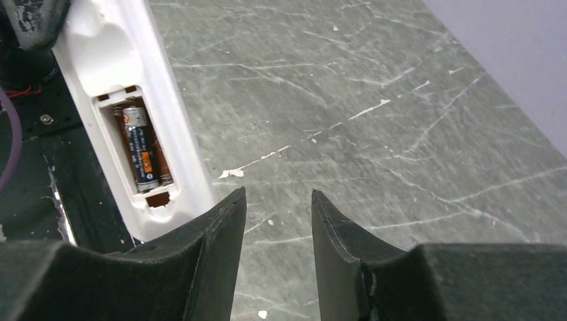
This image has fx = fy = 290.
The sideways correction needed to align the end effector with the dark battery at pixel <138, 132> is 0.07 m left.
Projected onto the approach axis, the distance from the fingertips to the dark battery at pixel <138, 132> comes to 0.02 m.
